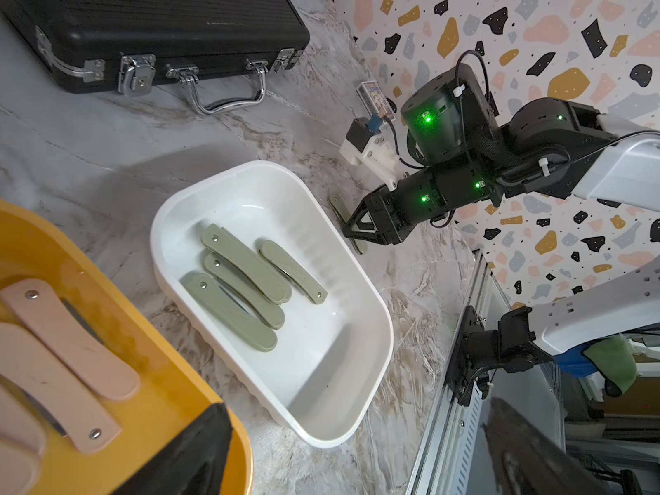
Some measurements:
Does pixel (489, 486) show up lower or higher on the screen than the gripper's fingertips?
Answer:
Lower.
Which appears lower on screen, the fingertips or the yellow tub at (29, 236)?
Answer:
The fingertips.
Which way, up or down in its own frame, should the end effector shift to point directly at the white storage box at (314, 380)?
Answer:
down
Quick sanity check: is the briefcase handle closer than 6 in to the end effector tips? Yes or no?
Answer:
No.
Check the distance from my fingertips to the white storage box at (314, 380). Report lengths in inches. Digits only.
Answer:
9.2
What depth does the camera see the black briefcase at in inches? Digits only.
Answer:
8.6
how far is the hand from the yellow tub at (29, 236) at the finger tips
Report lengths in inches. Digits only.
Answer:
8.3
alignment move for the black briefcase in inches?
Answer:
7.4 to the left, 5.1 up
